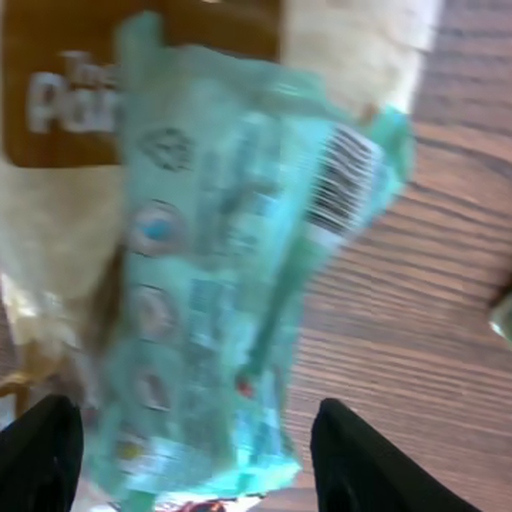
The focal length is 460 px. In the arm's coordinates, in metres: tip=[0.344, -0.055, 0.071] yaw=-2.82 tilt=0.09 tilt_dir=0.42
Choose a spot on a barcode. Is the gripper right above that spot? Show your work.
Barcode: at (352, 154)
Going straight down, the gripper lands at: (194, 355)
Error right in the image ≈ 0.035 m
Error up in the image ≈ 0.046 m
Image right, in the arm's axes = (cos(yaw), sin(yaw)) = (cos(-2.82), sin(-2.82)) = (-0.949, -0.316)
Image up, in the arm's axes = (-sin(yaw), cos(yaw)) = (0.316, -0.949)
Move = error right × image right + error up × image up = 0.035 × (-0.949, -0.316) + 0.046 × (0.316, -0.949) = (-0.019, -0.055) m
New position = tip + move = (0.344, -0.055) + (-0.019, -0.055) = (0.325, -0.110) m
Length of the move = √((-0.019)² + (-0.055)²) = 0.058 m
Lined up (within 0.02 m)? 0.058 ≥ 0.02, so no
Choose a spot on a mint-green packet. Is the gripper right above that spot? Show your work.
Mint-green packet: at (260, 179)
Going straight down, the gripper lands at: (194, 355)
Error right in the image ≈ 0.014 m
Error up in the image ≈ 0.042 m
Image right, in the arm's axes = (cos(yaw), sin(yaw)) = (cos(-2.82), sin(-2.82)) = (-0.949, -0.316)
Image up, in the arm's axes = (-sin(yaw), cos(yaw)) = (0.316, -0.949)
Move = error right × image right + error up × image up = 0.014 × (-0.949, -0.316) + 0.042 × (0.316, -0.949) = (0.000, -0.044) m
New position = tip + move = (0.344, -0.055) + (0.000, -0.044) = (0.344, -0.099) m
Length of the move = √(0.000² + (-0.044)²) = 0.044 m
Lined up (within 0.02 m)? 0.044 ≥ 0.02, so no
